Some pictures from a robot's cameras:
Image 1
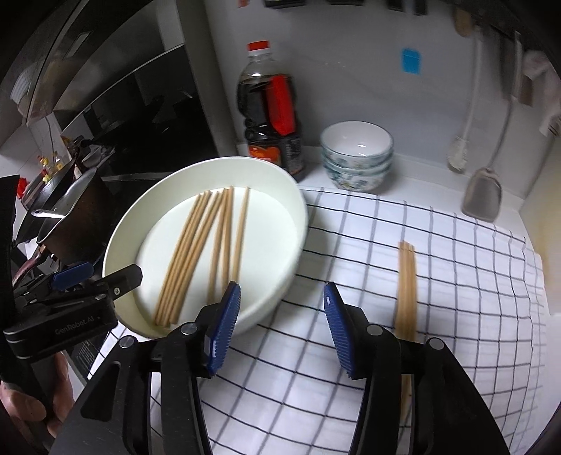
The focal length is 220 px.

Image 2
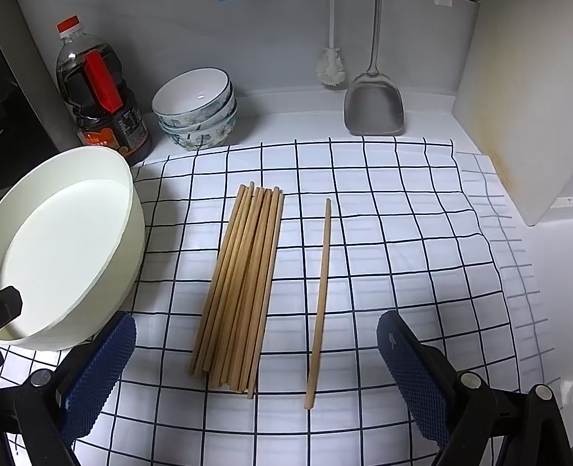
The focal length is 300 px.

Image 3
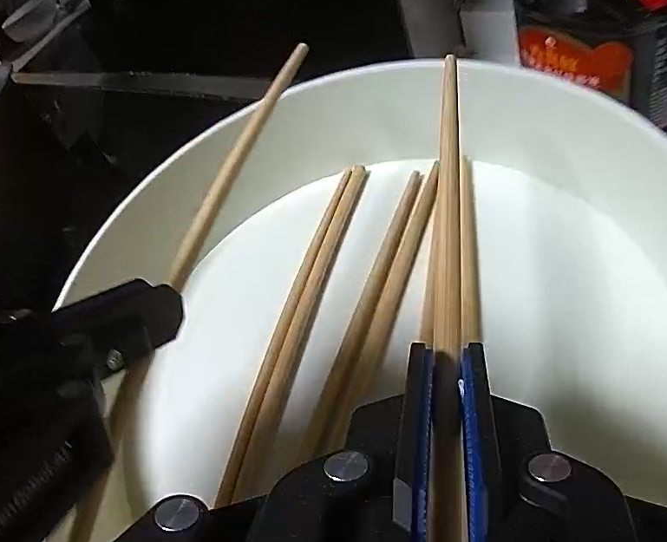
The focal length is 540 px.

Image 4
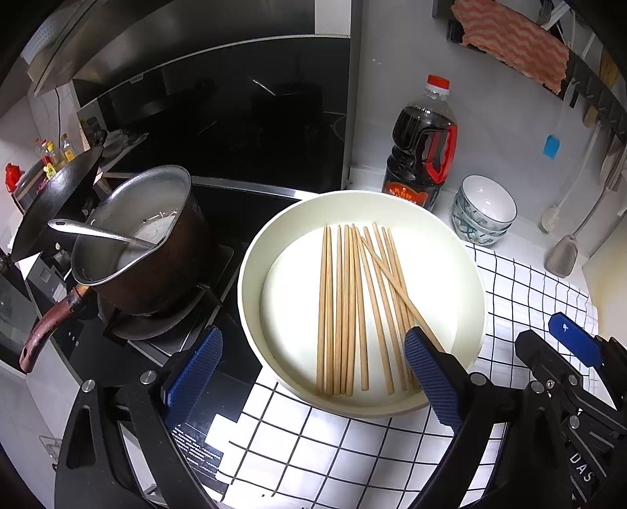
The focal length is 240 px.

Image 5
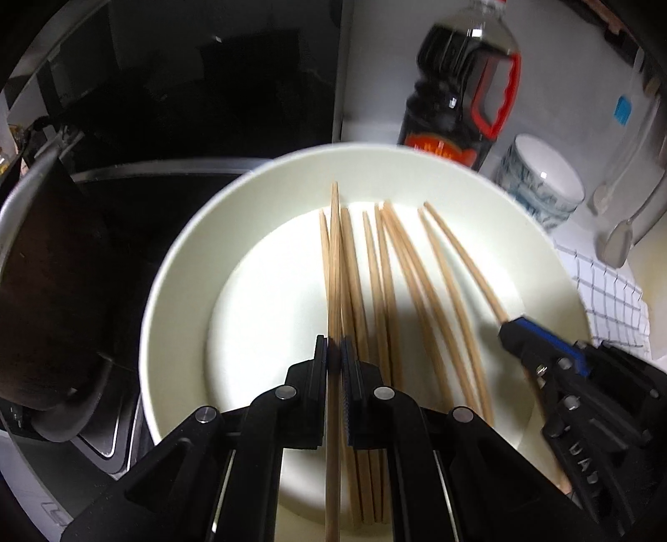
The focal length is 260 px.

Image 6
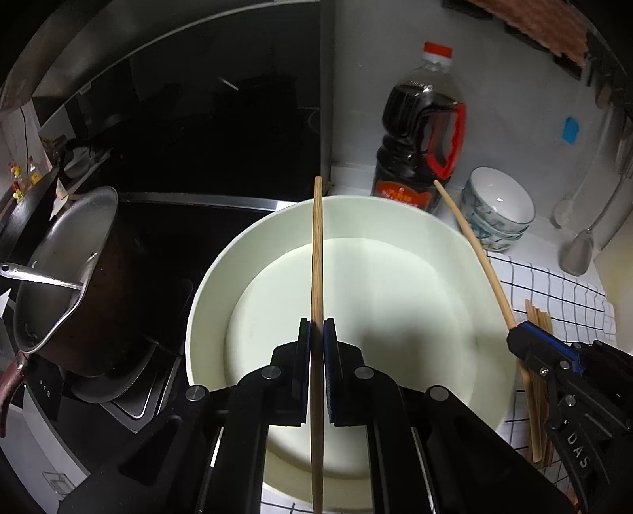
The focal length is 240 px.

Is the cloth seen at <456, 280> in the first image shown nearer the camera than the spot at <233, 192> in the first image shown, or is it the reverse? The cloth seen at <456, 280> in the first image shown
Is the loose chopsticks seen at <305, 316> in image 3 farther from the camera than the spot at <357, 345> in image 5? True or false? True
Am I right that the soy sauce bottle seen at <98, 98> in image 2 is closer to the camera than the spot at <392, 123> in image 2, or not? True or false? True
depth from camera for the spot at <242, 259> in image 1 10.7 inches
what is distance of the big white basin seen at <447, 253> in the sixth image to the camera 9.6 inches
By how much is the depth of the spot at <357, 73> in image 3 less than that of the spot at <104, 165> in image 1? 19.1 inches
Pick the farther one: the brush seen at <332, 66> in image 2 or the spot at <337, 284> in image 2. The brush seen at <332, 66> in image 2
